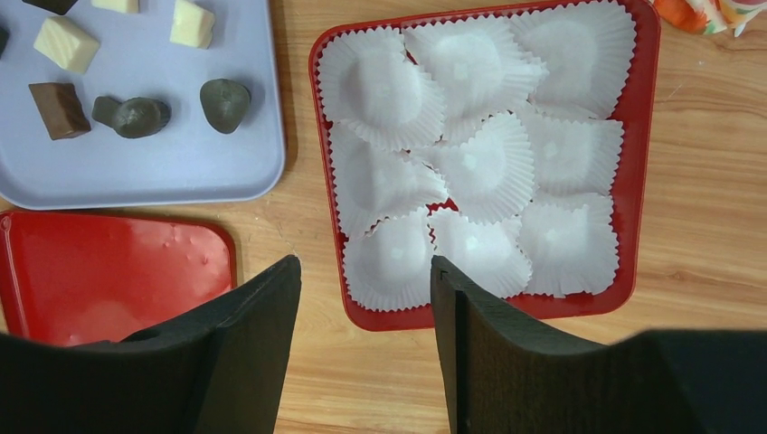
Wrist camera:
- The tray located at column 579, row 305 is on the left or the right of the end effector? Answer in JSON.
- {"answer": "right"}
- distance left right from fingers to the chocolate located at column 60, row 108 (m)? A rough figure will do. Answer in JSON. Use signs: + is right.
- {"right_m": -0.20}
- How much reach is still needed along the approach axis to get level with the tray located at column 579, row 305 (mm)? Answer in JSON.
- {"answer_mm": 41}
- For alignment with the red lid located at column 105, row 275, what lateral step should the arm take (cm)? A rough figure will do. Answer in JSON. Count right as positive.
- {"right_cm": -22}
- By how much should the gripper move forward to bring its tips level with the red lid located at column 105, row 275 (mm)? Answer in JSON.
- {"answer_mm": 82}
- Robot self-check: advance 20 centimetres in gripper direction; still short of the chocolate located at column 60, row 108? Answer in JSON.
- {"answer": false}
